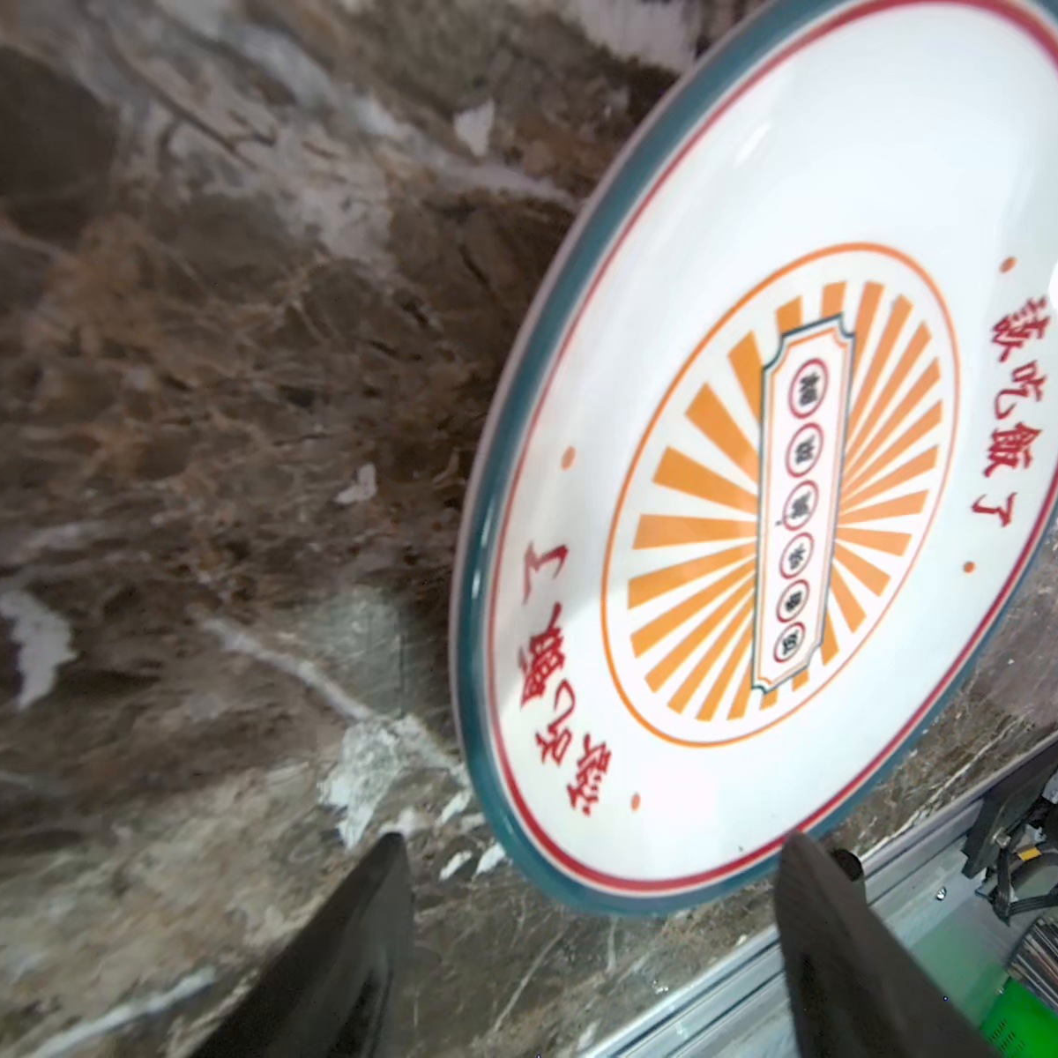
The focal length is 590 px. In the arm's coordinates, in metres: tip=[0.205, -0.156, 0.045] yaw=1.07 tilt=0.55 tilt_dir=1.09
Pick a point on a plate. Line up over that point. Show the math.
Plate: pixel (786, 428)
Where the gripper would land: (530, 783)
Offset right in the image ≈ 0.074 m
Offset up in the image ≈ 0.046 m
Image right, in the arm's axes = (cos(yaw), sin(yaw)) = (cos(1.07), sin(1.07)) = (0.480, 0.877)
Image up, in the arm's axes = (-sin(yaw), cos(yaw)) = (-0.877, 0.480)
Move = offset right * image right + offset up * image up = 0.074 * (0.480, 0.877) + 0.046 * (-0.877, 0.480) = (-0.005, 0.087) m
New position = tip + move = (0.205, -0.156) + (-0.005, 0.087) = (0.200, -0.069) m
Distance to move = sqrt((-0.005)^2 + 0.087^2) = 0.087 m
Lined up already (within 0.02 m)? 0.087 >= 0.02, so no
